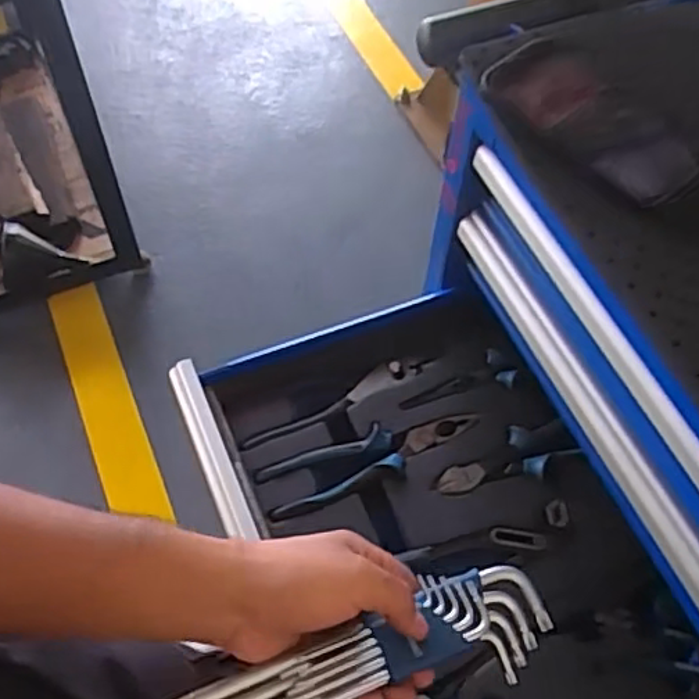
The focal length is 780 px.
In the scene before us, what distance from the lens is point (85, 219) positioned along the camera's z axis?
66.70 inches

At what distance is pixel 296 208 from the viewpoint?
5.973 feet

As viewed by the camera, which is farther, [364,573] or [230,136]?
[230,136]

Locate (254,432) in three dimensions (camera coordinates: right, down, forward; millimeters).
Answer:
(-85, 75, 684)

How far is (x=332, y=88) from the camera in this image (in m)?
2.151

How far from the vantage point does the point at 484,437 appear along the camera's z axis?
684 millimetres

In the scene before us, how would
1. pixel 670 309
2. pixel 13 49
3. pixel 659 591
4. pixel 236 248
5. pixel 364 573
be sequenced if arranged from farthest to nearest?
1. pixel 13 49
2. pixel 236 248
3. pixel 659 591
4. pixel 670 309
5. pixel 364 573

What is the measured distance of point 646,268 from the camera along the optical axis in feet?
1.586

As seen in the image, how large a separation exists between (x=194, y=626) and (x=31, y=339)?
1.336m

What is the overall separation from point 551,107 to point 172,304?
125.2 cm

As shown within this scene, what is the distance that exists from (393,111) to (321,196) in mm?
401

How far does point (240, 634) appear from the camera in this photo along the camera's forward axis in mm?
408

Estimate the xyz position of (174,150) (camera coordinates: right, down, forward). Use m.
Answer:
(-0.436, -0.486, 1.949)

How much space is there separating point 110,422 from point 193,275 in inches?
14.39

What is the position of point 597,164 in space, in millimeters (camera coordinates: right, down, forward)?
(165, -122, 533)

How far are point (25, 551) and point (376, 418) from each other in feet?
1.170

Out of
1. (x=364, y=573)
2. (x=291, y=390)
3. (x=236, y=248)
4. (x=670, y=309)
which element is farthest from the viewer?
(x=236, y=248)

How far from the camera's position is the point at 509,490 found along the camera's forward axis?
2.149ft

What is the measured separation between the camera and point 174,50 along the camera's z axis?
215.5 cm

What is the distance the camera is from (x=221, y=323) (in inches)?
65.50

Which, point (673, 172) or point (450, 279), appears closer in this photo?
point (673, 172)

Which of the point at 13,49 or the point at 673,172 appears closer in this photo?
the point at 673,172

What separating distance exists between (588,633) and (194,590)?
34.9 centimetres
